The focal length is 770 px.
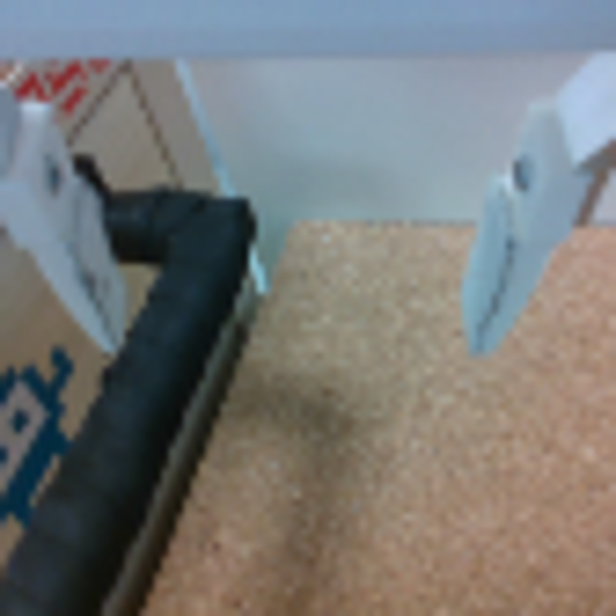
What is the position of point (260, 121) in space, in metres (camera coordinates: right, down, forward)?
(-0.033, -0.114, 0.465)

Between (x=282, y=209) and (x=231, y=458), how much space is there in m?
0.18

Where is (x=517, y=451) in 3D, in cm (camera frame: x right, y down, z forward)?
(9.6, 6.8, 37.2)

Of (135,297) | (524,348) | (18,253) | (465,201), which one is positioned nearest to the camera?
(18,253)

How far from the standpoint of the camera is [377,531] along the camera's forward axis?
1.179 ft

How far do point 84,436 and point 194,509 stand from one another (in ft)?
0.53

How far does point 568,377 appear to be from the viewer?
393 millimetres

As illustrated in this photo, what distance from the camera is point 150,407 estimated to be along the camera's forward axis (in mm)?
244

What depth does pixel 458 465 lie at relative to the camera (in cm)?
37.3

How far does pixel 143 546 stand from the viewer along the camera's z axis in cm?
38.1

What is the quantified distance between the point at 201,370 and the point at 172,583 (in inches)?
5.75

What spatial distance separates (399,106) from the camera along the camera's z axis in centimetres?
43.8

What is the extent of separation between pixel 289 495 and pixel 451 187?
0.21 metres

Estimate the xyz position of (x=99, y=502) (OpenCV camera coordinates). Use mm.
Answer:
(-62, 56, 223)

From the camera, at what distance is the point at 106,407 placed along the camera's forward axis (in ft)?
0.80

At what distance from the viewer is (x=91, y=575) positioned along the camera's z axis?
0.705 ft

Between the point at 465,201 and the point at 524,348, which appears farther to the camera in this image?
the point at 465,201

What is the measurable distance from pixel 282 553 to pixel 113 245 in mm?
162

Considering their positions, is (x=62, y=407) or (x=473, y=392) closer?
(x=62, y=407)

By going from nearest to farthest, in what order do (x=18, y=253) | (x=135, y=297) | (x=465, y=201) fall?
(x=18, y=253), (x=135, y=297), (x=465, y=201)

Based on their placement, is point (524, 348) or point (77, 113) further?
point (524, 348)

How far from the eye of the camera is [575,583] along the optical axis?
327mm

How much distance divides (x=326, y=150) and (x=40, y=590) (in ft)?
1.07
